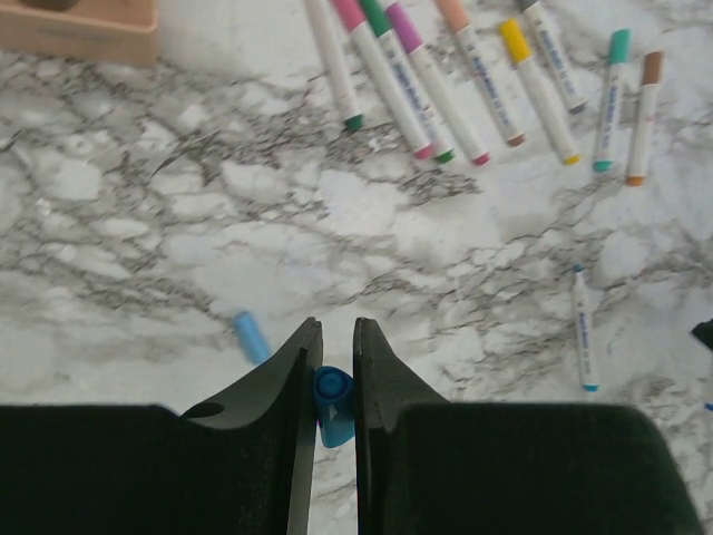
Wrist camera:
### Would the light blue cap located at x=251, y=337 be farther from the viewpoint than the stubby blue pen cap located at x=332, y=399?
(1) No
(2) Yes
(2)

### Give me the range from the camera to pixel x=671, y=104.
(1) 72.2cm
(2) 41.6cm
(3) 125.4cm
(2)

### Give an estimate of the distance between the stubby blue pen cap located at x=332, y=399 and pixel x=430, y=61.
(1) 39.2cm
(2) 25.4cm
(2)

### Camera-to-pixel x=3, y=379 range?
(1) 38.4cm
(2) 11.7cm
(3) 21.2cm
(3)

### Where along the depth axis is pixel x=665, y=348, counting from the camera?
(1) 85.6cm
(2) 42.9cm
(3) 21.5cm
(4) 170.6cm
(2)

### I want to know how far pixel x=480, y=28 is from the camera.
(1) 32.0cm
(2) 68.2cm
(3) 145.4cm
(1)

